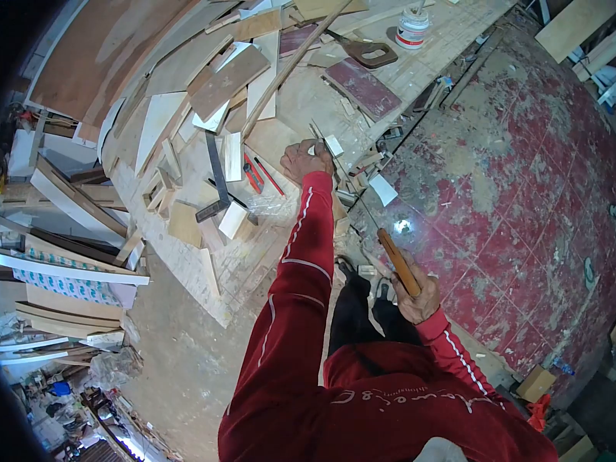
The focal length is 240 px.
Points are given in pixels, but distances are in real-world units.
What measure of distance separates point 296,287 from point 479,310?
1217 millimetres

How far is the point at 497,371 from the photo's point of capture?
101.8 centimetres

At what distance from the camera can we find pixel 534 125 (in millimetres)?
858

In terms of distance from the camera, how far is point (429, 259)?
1.069m

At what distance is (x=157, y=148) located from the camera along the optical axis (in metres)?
0.641

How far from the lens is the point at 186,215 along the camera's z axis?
2.104 ft

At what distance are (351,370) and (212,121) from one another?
0.702m

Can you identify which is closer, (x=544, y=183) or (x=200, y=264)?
(x=200, y=264)

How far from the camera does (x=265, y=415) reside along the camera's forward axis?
16.9cm

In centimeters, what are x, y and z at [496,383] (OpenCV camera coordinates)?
(131.1, 111.9, 102.4)

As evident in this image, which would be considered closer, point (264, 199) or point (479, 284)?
point (264, 199)

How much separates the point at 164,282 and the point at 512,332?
2.514 meters

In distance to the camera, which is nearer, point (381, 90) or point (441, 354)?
point (441, 354)

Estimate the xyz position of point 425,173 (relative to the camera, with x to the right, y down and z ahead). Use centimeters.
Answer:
(57.4, -29.0, 104.6)

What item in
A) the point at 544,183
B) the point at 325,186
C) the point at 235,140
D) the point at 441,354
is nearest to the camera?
the point at 441,354

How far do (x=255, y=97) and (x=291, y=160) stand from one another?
223 millimetres

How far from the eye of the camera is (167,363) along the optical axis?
163.7cm

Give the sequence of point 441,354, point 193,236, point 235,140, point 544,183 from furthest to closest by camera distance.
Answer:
point 544,183
point 193,236
point 235,140
point 441,354

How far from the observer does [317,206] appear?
42.9 cm

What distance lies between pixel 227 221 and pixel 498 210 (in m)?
1.274

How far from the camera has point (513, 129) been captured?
0.893 metres

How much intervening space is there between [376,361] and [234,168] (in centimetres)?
56.6

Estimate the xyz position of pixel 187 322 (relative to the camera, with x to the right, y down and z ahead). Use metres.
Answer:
(-0.953, 0.684, 1.566)
